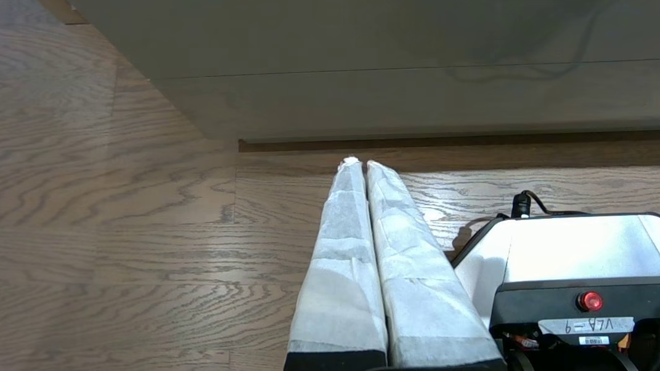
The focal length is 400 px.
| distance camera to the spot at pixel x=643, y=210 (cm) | 84.7 |
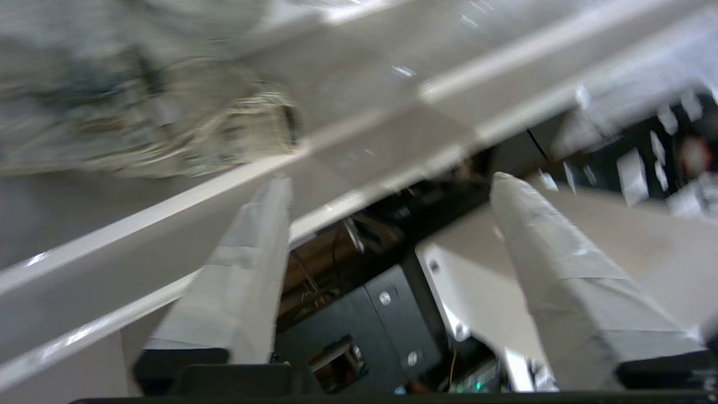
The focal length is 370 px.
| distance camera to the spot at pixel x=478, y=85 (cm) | 32.5 |
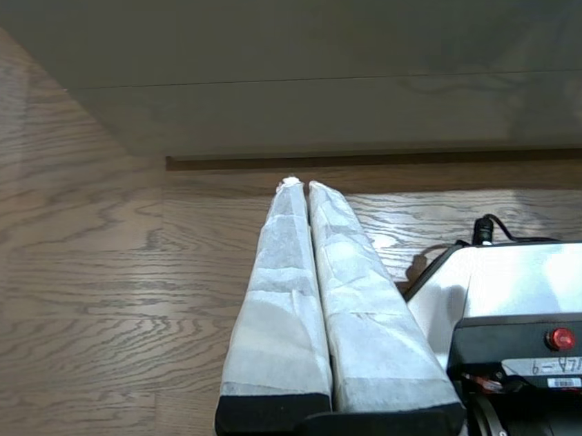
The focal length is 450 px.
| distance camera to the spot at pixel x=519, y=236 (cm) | 88.2 |
